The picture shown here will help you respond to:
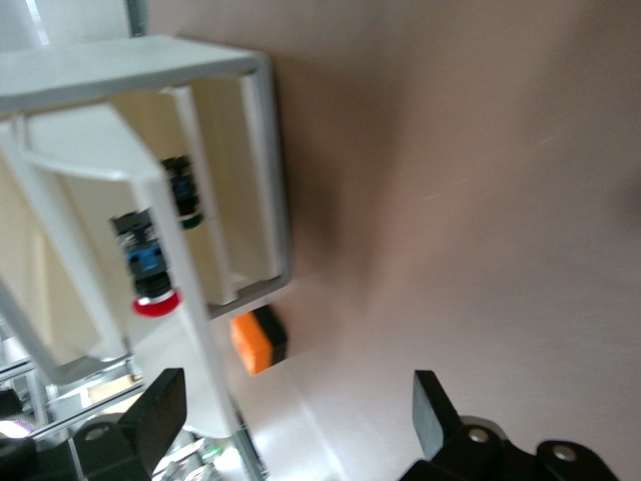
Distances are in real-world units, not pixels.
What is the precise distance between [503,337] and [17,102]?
1.221 feet

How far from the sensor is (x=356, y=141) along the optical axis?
30.7 centimetres

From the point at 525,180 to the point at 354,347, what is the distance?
0.280m

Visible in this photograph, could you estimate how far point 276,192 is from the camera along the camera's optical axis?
0.441 metres

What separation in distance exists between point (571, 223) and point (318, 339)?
1.219 feet

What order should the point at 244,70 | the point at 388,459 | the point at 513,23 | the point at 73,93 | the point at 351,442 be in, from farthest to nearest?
the point at 351,442 > the point at 388,459 > the point at 244,70 > the point at 73,93 > the point at 513,23

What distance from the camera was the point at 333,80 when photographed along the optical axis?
1.003ft

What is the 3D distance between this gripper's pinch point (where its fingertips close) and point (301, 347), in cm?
41.9

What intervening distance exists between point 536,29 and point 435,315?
7.61 inches

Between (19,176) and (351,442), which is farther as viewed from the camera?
(351,442)

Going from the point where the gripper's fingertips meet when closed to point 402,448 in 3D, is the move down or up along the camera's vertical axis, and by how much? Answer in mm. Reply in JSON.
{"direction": "down", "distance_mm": 154}

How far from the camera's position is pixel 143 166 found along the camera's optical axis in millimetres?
208

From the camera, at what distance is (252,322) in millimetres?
633

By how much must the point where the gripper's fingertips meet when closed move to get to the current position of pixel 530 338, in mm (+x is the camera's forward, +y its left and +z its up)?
(62, -132, 7)

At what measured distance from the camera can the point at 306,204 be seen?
0.413m

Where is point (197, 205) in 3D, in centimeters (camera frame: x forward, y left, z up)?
(45.0, 14.6, 4.5)

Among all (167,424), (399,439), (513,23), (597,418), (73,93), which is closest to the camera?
(167,424)

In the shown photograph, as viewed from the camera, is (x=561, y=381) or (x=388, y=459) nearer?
(x=561, y=381)

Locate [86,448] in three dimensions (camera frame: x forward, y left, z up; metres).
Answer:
(0.098, 0.060, -0.052)

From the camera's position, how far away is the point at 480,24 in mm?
192

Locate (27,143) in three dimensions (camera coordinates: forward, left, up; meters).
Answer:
(0.243, 0.187, 0.064)

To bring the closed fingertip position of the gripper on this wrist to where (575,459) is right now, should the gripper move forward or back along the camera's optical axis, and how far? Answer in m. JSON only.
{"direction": "back", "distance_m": 0.071}

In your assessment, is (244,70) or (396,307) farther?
(244,70)

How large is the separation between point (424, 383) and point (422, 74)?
0.180 m

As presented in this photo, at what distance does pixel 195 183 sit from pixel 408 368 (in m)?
0.291

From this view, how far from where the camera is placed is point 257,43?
1.274 feet

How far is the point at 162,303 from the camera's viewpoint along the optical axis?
0.296 metres
